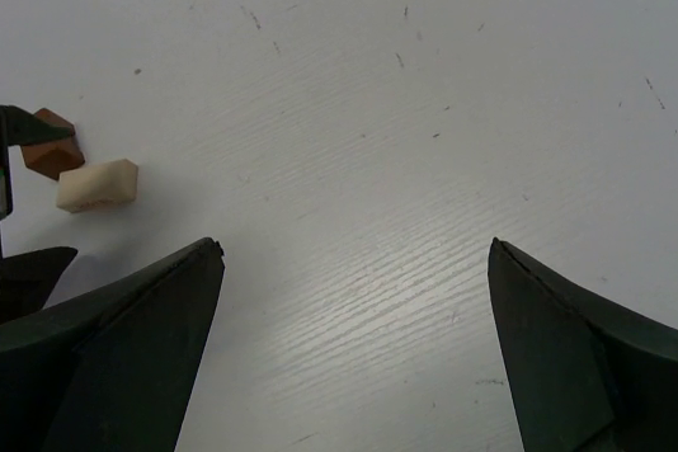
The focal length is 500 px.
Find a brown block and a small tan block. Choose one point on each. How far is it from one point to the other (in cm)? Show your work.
Brown block: at (48, 159), depth ≈ 38.5 cm
Small tan block: at (93, 187), depth ≈ 37.7 cm
Difference across the image ≈ 4.6 cm
Depth difference = 38.5 - 37.7 = 0.8 cm
Total distance = √(difference across the image² + depth difference²) = √(4.6² + 0.8²) = 4.7 cm
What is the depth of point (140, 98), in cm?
41.5
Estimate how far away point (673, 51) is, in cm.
32.6
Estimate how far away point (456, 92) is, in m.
0.352
